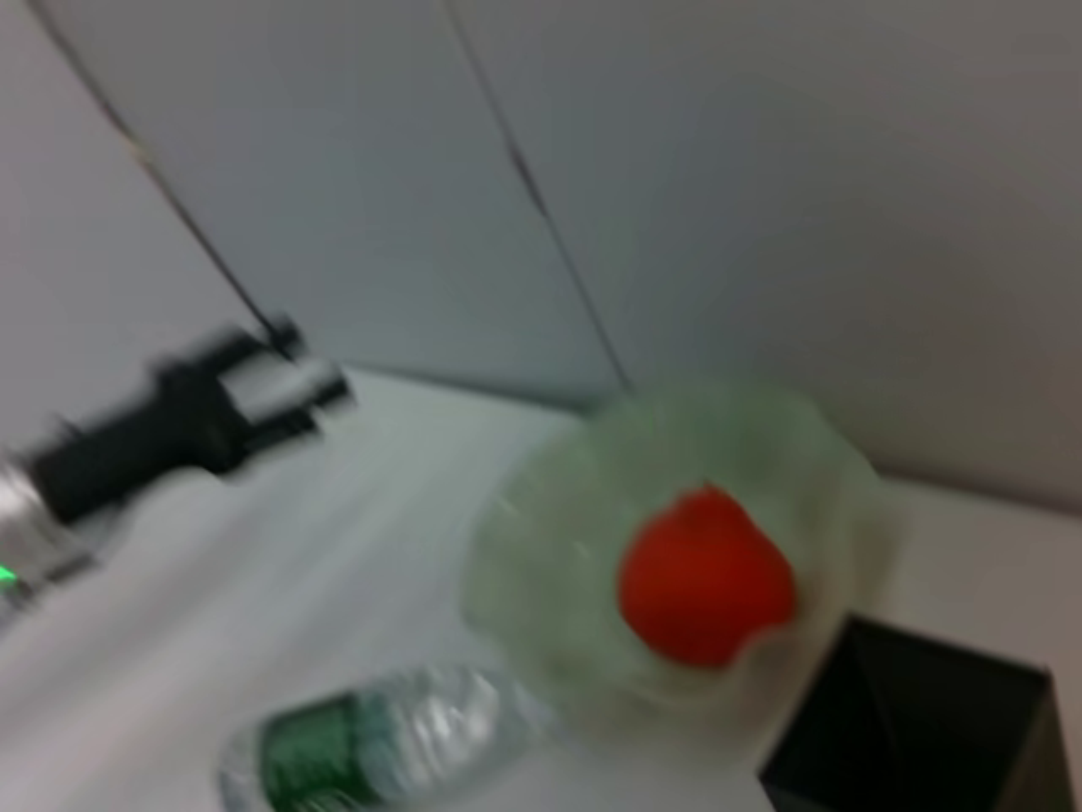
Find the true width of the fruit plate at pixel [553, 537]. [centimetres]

roughly 20.8 centimetres

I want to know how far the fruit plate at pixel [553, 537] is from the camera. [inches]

Around 23.9 inches.

